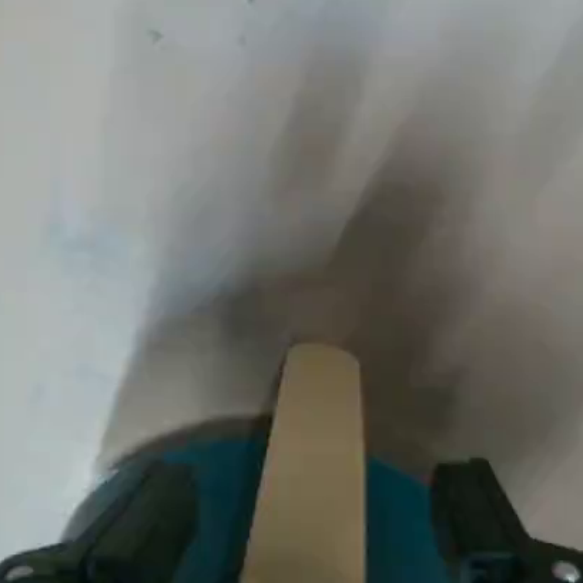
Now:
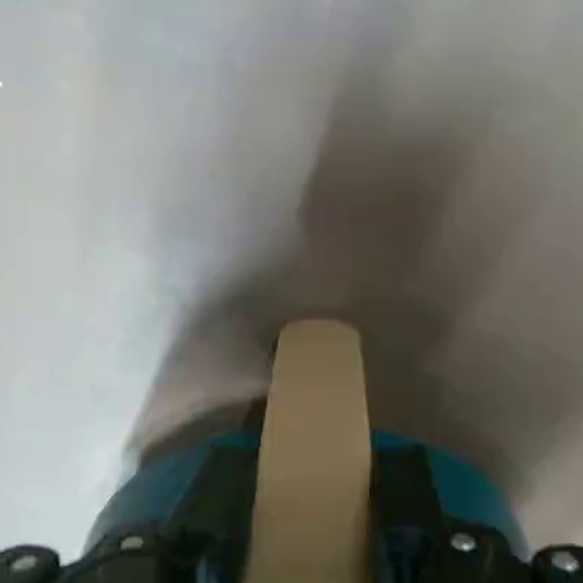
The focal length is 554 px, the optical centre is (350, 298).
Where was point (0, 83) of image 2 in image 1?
[78, 328]
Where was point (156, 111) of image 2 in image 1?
[190, 347]
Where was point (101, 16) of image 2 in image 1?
[156, 290]
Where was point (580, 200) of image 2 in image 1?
[509, 403]
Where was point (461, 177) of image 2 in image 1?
[417, 388]
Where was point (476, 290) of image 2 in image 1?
[432, 461]
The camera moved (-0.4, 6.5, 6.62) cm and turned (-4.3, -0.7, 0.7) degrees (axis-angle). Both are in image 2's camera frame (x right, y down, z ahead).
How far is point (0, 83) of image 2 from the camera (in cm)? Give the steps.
In image 1: (78, 328)
Lens distortion: small
Corrected for the turn = (78, 328) rotated by (4.3, 0.7, -0.7) degrees = (87, 290)
Shift in y = 290 - 83 = 207 px
Pixels from centre = 290 - 298 = -8 px
Depth = (focal length · move down - pixels from centre · move ahead) / shift = (554 · 6.5 - (-8) · 6.62) / 207 = (3601 - (-52.96)) / 207 = 3653.96 / 207 = 17.7 cm
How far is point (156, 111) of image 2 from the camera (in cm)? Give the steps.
In image 1: (190, 347)
Lens distortion: small
Corrected for the turn = (190, 347) rotated by (4.3, 0.7, -0.7) degrees = (198, 307)
Shift in y = 307 - 111 = 196 px
Pixels from centre = 307 - 298 = 9 px
Depth = (focal length · move down - pixels from centre · move ahead) / shift = (554 · 6.5 - 9 · 6.62) / 196 = (3601 - 59.58) / 196 = 3541.42 / 196 = 18.1 cm
